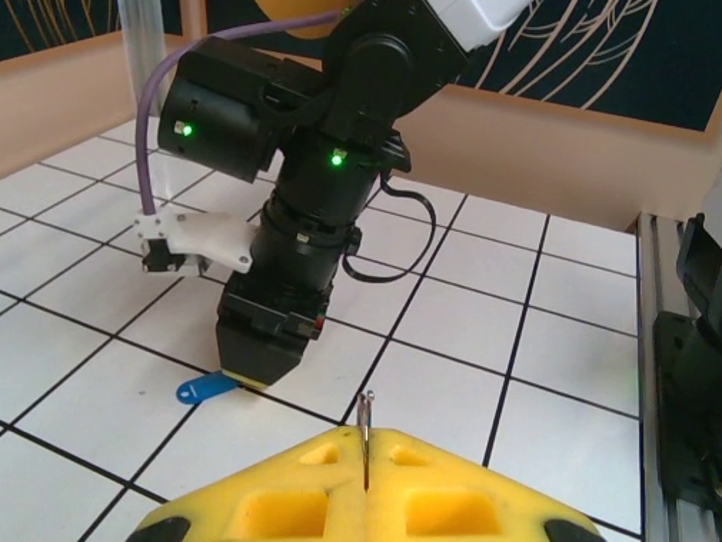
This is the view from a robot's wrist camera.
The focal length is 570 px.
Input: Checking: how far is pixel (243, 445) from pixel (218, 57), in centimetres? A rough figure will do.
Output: 25 cm
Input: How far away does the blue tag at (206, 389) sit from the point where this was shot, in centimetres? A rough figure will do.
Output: 41 cm
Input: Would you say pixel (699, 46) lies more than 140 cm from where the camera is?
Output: Nope
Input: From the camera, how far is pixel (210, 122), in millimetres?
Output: 297 mm
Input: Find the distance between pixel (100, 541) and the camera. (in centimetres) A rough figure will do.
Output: 32 cm
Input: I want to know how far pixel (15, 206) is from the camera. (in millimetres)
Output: 598 mm
